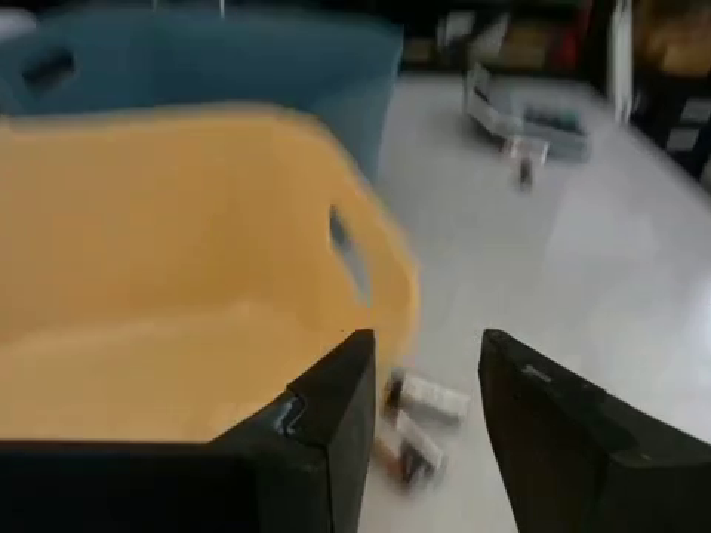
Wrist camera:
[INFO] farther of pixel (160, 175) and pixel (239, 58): pixel (239, 58)
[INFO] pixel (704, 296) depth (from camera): 34.7 centimeters
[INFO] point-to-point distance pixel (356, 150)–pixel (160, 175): 12.7 centimeters
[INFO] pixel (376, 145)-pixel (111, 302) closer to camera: pixel (111, 302)
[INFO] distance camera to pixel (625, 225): 41.7 centimeters
